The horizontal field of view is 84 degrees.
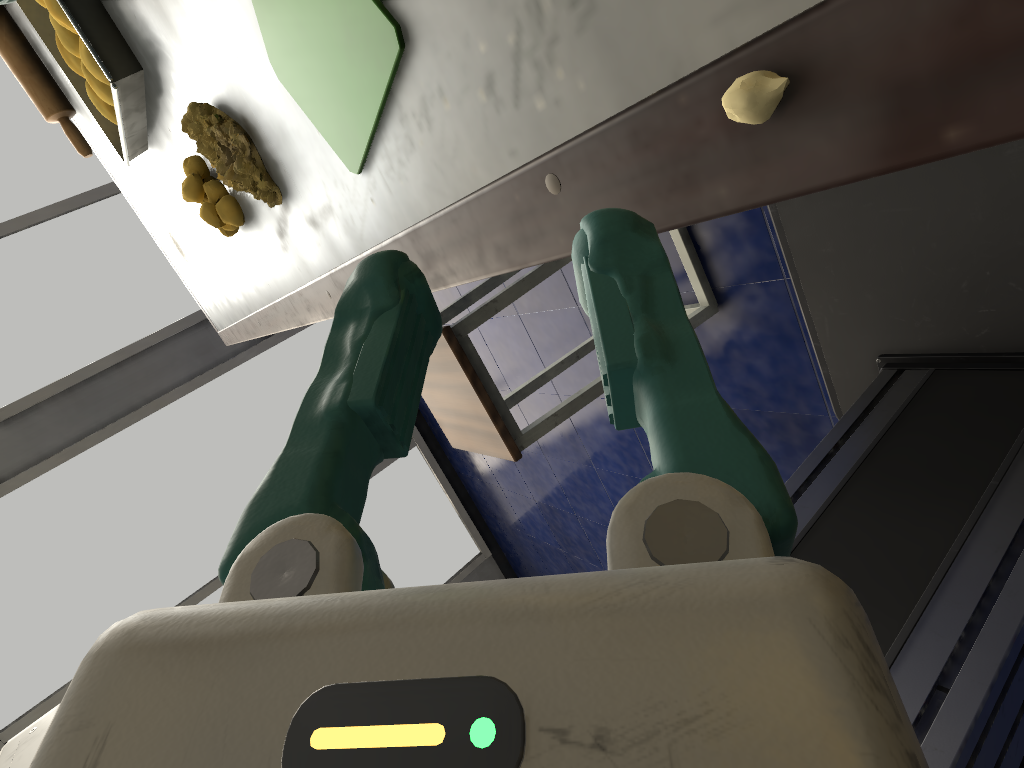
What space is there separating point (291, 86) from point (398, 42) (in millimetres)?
130

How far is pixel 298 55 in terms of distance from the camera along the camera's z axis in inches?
11.88

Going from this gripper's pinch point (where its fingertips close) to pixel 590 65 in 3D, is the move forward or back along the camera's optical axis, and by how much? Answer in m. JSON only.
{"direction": "forward", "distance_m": 0.052}

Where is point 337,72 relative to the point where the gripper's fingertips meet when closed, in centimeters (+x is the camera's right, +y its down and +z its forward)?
(-8.4, -13.1, 16.0)

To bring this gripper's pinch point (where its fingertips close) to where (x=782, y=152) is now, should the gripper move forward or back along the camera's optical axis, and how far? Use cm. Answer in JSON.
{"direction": "forward", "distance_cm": 2.2}

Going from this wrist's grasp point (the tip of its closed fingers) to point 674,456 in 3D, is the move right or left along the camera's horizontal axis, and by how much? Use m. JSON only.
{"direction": "right", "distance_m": 0.023}

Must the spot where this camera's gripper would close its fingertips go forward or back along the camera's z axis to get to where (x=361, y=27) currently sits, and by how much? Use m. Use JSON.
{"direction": "forward", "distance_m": 0.124}

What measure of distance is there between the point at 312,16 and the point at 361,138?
56 mm

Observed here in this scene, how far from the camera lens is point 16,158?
2230 mm

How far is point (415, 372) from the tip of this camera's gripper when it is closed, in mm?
28

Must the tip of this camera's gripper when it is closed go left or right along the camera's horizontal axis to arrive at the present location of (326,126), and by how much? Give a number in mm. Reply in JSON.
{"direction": "left", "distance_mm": 103}

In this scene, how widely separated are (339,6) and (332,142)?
0.289ft

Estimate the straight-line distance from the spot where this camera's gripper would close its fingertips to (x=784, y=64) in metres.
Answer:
0.083

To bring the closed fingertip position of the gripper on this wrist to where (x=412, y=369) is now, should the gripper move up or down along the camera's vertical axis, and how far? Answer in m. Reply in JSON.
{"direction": "down", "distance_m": 0.020}

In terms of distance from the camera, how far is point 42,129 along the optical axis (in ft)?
7.442

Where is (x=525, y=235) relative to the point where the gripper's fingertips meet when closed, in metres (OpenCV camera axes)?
(0.008, -0.041, 0.121)

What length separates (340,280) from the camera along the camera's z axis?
46.2 cm

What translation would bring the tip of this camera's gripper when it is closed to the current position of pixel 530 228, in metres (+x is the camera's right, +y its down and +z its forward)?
(0.010, -0.042, 0.116)

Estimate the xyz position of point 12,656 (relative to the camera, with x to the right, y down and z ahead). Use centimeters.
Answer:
(-198.8, 108.4, 227.0)

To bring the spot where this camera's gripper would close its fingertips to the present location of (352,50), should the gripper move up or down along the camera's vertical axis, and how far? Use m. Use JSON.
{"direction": "up", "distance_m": 0.130}
